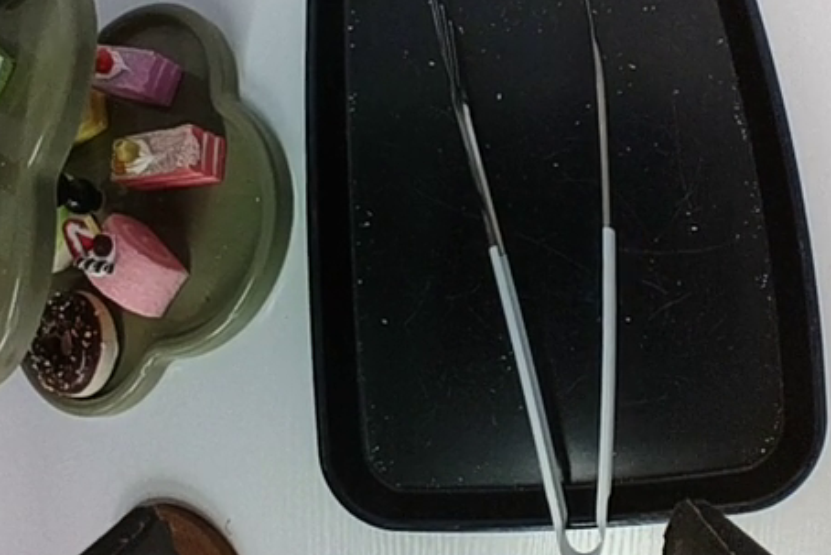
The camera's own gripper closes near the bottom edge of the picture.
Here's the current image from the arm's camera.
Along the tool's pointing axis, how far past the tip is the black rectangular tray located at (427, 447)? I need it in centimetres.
16.3 cm
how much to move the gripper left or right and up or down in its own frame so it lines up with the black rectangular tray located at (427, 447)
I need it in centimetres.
right 0.4 cm, down 14.6 cm
